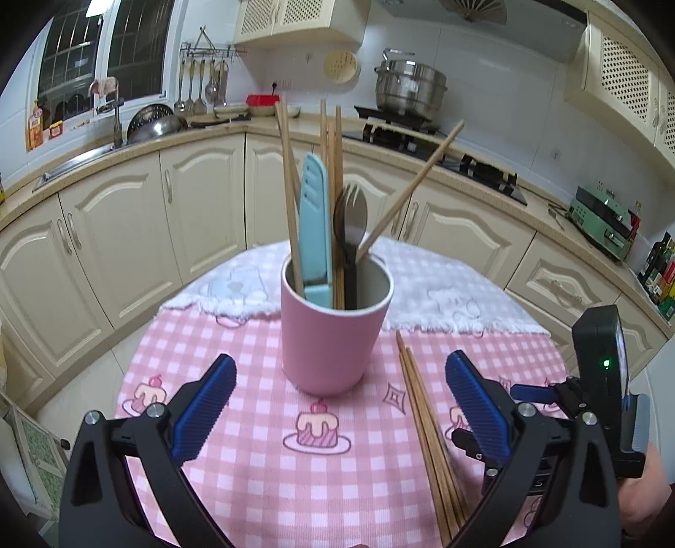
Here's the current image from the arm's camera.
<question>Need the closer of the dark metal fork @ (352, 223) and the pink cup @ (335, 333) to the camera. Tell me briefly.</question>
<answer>The pink cup.</answer>
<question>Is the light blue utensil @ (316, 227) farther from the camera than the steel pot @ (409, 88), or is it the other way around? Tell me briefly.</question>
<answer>It would be the steel pot.</answer>
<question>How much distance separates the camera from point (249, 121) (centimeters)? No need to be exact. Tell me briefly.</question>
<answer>Looks like 108 cm.</answer>
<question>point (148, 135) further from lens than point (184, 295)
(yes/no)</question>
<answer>Yes</answer>
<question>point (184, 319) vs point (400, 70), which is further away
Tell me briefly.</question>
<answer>Point (400, 70), it's more distant.</answer>
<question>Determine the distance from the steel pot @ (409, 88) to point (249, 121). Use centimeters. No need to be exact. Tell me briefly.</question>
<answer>Close to 79 cm.</answer>
